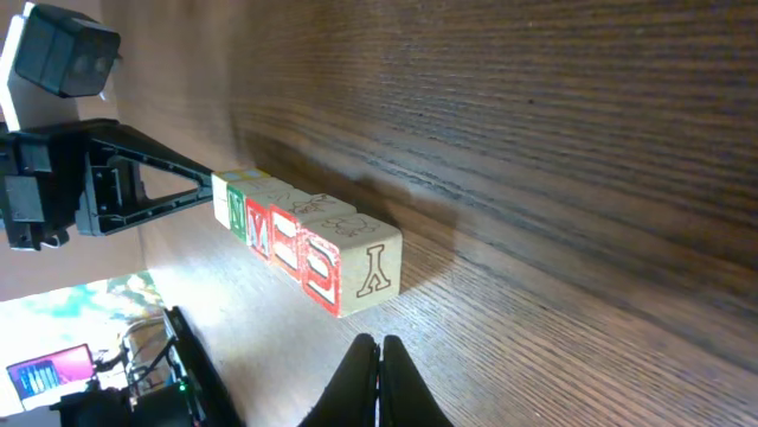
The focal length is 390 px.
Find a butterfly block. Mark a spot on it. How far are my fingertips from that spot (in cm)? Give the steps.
Where the fingertips would meet: at (374, 353), depth ≈ 9.5 cm
Butterfly block: at (303, 208), depth ≈ 17.6 cm
Ahead = object depth - fingertip depth = 17.6 - 9.5 = 8.1 cm
Right of the fingertips ≈ -3.3 cm
Down from the fingertips ≈ -3.7 cm
Total distance = √(ahead² + right² + down²) = √(8.1² + (-3.3)² + (-3.7)²) = 9.5 cm
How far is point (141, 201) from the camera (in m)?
0.27
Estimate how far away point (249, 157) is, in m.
0.27
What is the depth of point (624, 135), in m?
0.09
